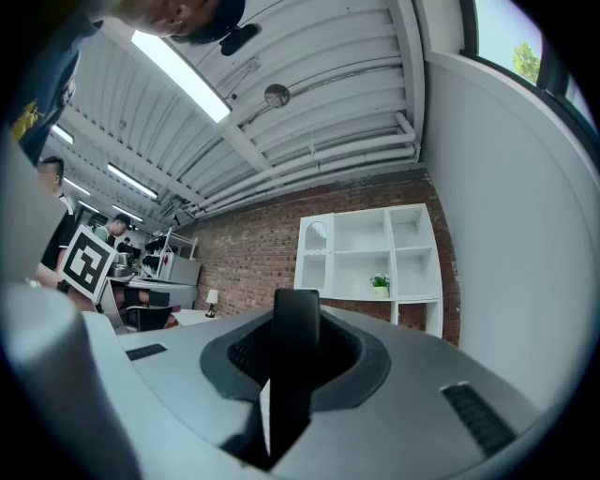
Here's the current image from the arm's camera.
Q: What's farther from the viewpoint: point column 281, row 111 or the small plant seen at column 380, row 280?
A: Point column 281, row 111.
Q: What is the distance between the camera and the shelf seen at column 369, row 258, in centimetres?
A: 106.3 centimetres.
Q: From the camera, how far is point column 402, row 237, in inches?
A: 41.2 inches.
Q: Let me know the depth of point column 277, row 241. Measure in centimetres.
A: 173.9 centimetres.
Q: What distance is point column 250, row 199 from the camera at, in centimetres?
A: 208.3 centimetres.
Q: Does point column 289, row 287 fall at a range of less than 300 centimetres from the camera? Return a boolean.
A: True
